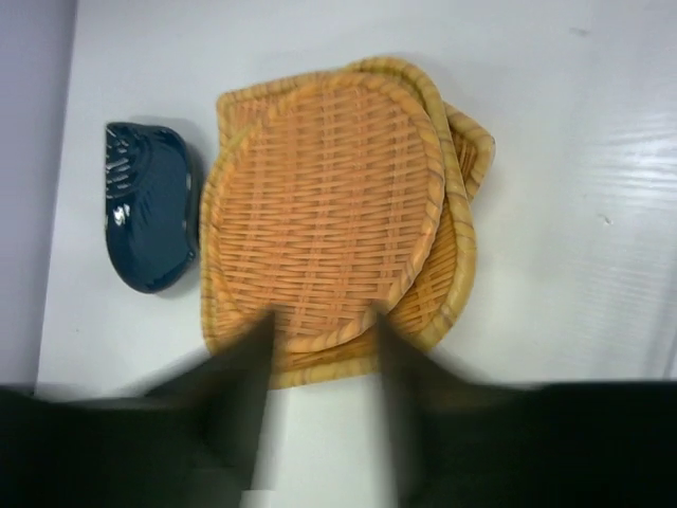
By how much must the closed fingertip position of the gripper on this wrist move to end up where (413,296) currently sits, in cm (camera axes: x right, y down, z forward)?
(4.3, 0.2, 6.9)

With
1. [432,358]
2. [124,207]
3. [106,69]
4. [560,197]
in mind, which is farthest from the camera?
[106,69]

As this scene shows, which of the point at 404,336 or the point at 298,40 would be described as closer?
the point at 404,336

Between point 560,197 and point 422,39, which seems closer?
point 560,197

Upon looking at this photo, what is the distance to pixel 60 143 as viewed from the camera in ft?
1.88

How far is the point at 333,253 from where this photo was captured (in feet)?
0.79

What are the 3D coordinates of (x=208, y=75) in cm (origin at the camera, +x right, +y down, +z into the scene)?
(-12.9, -17.7, 40.6)

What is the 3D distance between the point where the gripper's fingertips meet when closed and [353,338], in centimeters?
8.0

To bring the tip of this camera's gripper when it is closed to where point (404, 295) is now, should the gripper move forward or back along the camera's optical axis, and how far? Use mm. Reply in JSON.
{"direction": "forward", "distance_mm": 71}

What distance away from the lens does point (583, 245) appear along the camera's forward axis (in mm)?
228

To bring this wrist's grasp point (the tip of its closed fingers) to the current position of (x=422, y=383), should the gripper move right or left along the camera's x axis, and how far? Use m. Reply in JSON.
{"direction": "right", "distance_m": 0.020}

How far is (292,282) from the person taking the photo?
253mm

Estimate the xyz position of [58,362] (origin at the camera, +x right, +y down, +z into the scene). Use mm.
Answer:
(-377, 141, 553)

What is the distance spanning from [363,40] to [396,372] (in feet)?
0.95

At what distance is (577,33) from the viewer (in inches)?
9.19

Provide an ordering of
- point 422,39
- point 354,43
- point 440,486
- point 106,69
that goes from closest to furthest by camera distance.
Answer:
point 440,486
point 422,39
point 354,43
point 106,69

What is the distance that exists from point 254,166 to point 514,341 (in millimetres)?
200

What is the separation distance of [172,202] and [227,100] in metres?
0.12

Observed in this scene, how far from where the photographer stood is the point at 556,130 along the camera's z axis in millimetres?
237

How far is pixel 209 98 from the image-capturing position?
403 mm

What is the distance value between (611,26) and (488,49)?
2.58 inches

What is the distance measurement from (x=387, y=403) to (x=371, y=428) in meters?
0.21

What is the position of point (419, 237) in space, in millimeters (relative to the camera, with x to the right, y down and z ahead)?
(40, -10, 213)

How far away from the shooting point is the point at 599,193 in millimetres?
225

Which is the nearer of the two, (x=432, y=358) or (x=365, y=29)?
(x=432, y=358)

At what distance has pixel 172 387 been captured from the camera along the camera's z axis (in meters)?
0.08

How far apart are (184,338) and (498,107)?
34.2cm
